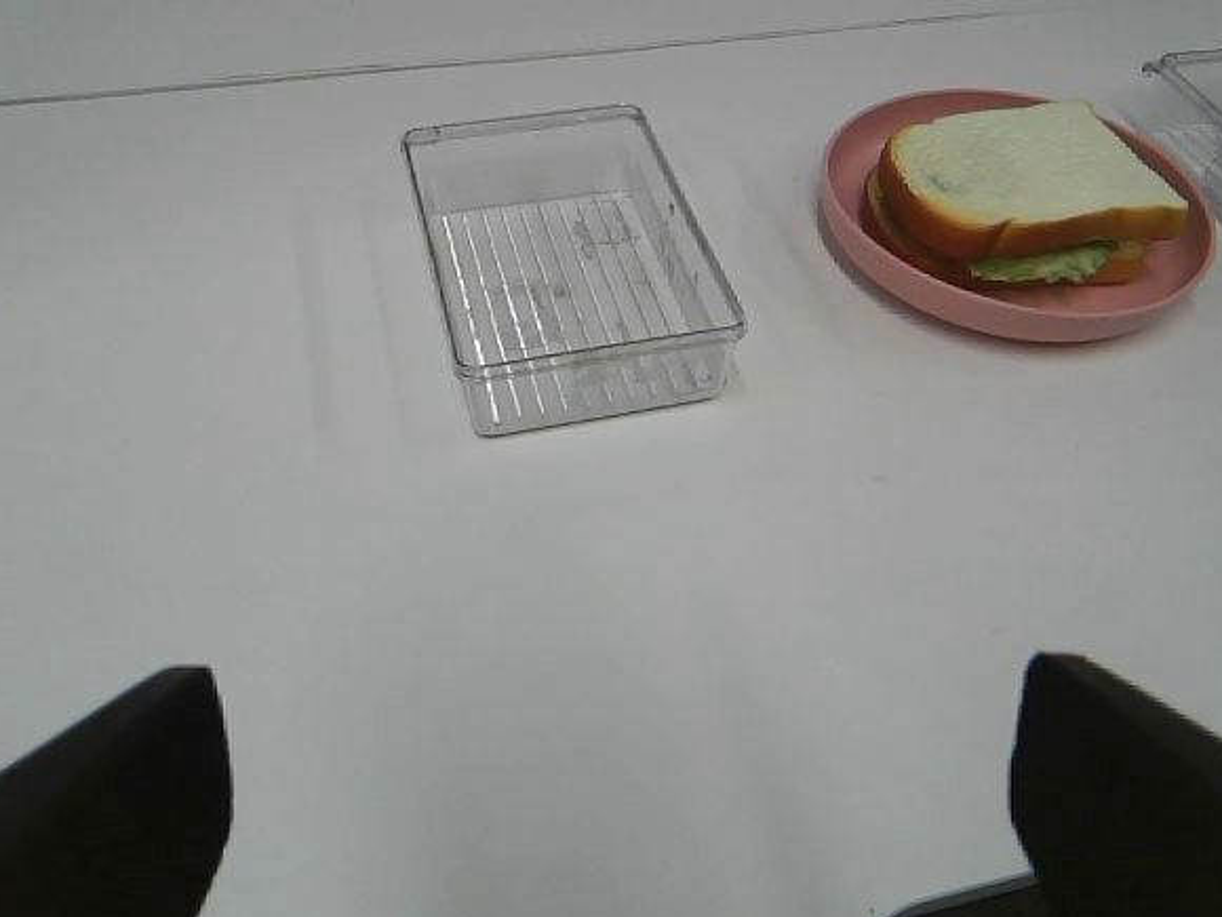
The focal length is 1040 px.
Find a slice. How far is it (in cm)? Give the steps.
Position in the image: (1025, 180)
Edges: (884, 197), (1144, 166)
Span in the image = √((1144 − 884)² + (197 − 166)²) = 262 px
Physical span ≈ 13.4 cm
Distance from the camera = focal length × physical span ÷ span in the image = 1040 × 13.4 ÷ 262 = 53.2 cm
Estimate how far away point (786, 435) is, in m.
0.484
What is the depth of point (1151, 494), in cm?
46.4
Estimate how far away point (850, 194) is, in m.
0.592
